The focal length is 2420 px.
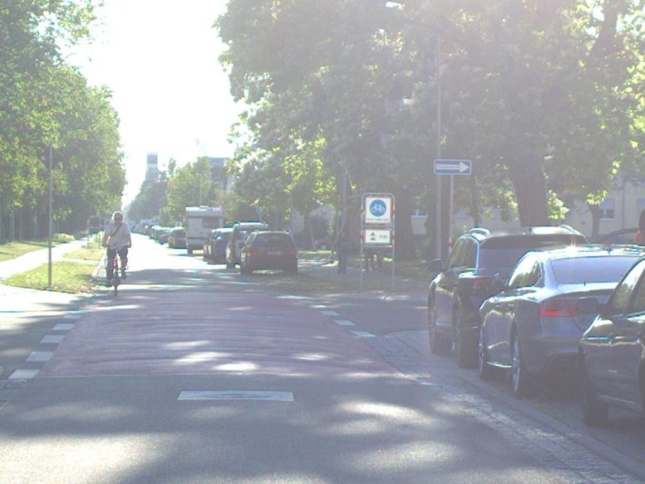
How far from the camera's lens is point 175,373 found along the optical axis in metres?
24.9

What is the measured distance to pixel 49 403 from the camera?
20072 millimetres

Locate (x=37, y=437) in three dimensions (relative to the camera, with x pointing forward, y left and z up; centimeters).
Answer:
(1708, 200, -136)

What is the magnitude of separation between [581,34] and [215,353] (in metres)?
38.0

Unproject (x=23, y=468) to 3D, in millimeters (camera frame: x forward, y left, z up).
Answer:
(14806, 1825, -1374)

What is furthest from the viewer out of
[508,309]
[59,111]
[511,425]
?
[59,111]

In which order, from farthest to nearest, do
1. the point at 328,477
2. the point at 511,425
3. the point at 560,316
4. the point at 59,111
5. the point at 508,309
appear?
the point at 59,111, the point at 508,309, the point at 560,316, the point at 511,425, the point at 328,477

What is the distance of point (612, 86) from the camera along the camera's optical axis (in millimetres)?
58334

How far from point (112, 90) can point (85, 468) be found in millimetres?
57137

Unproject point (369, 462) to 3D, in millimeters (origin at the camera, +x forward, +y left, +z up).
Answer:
(15314, -295, -1385)

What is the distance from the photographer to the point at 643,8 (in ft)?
180

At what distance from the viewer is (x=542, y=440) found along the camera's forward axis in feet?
58.4

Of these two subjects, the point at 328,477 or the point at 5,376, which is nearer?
the point at 328,477

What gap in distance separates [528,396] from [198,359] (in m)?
5.78

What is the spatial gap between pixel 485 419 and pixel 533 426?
2.10ft

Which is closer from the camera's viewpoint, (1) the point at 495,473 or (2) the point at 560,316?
(1) the point at 495,473

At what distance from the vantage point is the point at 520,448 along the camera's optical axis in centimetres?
1693

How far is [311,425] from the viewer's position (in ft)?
58.8

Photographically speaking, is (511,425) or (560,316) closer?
(511,425)

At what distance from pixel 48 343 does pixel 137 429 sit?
12.3 meters

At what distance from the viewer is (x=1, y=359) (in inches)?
1062

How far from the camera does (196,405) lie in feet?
65.4

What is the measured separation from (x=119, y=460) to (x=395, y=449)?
6.61ft
